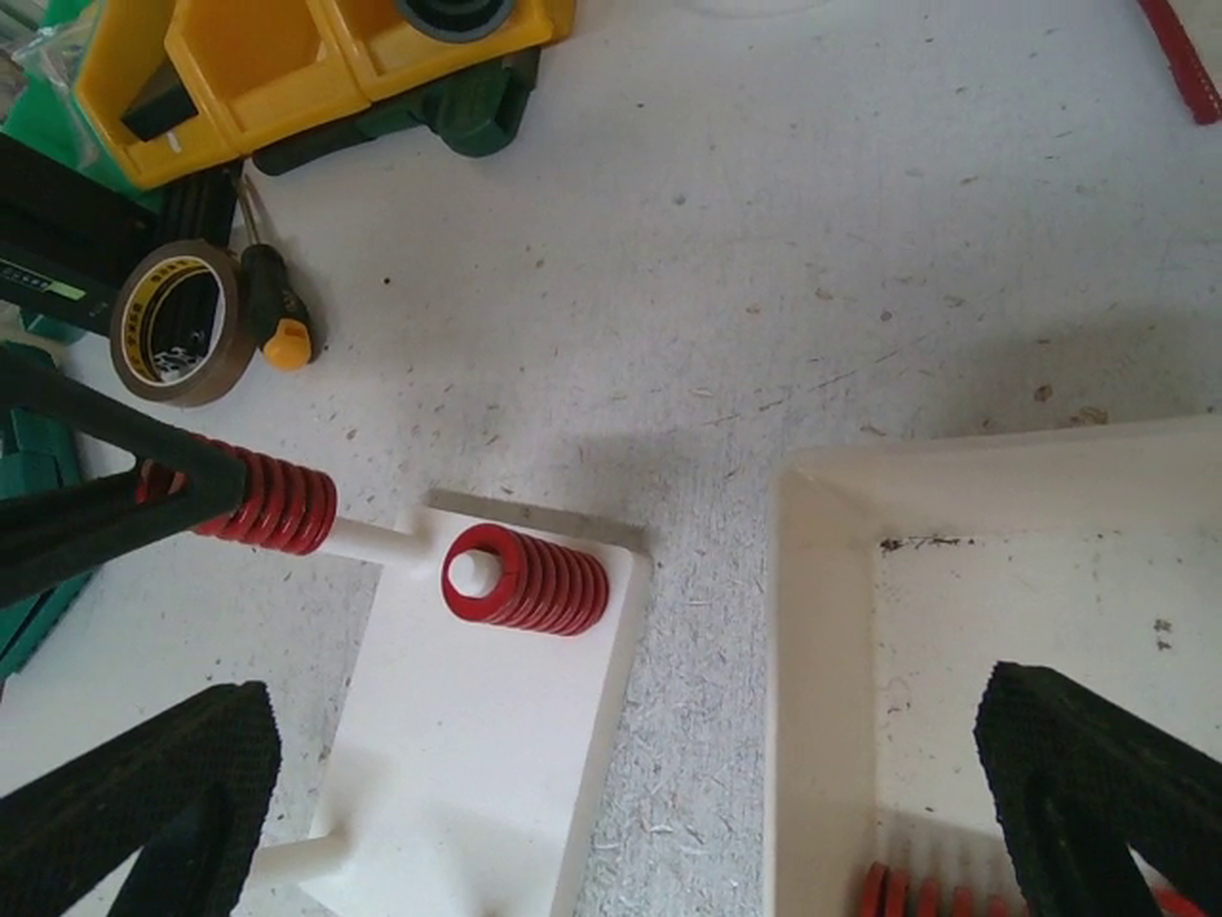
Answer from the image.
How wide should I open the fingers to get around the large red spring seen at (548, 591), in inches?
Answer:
around 1 inch
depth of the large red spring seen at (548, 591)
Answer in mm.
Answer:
around 229 millimeters
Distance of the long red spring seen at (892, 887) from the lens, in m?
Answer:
around 0.18 meters
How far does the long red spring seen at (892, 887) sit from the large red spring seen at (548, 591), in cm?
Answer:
around 12 centimeters
